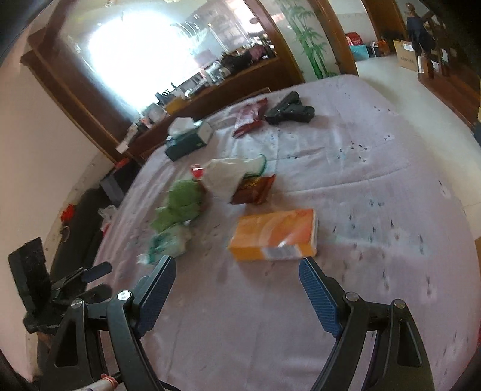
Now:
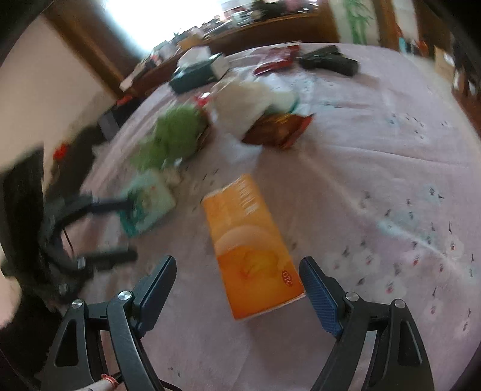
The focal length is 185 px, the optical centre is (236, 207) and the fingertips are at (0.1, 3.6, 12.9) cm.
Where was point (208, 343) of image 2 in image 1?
[217, 353]
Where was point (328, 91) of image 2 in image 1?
[289, 144]
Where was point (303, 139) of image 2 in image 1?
[273, 191]
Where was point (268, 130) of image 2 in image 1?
[246, 193]
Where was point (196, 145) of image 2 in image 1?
[199, 209]
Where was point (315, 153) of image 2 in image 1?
[281, 201]
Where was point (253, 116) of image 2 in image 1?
[234, 185]
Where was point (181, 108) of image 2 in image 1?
[182, 180]
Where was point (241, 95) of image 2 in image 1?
[224, 172]
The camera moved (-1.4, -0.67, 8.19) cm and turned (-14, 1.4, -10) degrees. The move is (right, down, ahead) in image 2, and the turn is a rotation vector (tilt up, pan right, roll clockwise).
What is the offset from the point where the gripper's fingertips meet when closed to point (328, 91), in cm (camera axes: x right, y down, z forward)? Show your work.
Match in image 1: (289, 144)
Lens distortion: too large to triangulate
Depth ≈ 19.8 cm
Right of the camera ≈ 12.8 cm
Down from the camera ≈ -16.2 cm
Offset = (right, down, depth) − fingertips = (12.8, -16.2, 19.8) − (0.1, 3.6, 12.9) = (12.7, -19.8, 6.9) cm
Between the fingers? no
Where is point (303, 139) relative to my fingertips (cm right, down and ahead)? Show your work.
Match in image 1: (273, 191)
Lens distortion: too large to triangulate
Depth ≈ 17.4 cm
Right of the camera ≈ 7.0 cm
Down from the camera ≈ -7.1 cm
Offset = (right, down, depth) − fingertips = (7.0, -7.1, 17.4) − (0.1, 3.6, 12.9) = (6.9, -10.7, 4.5) cm
Between the fingers? no
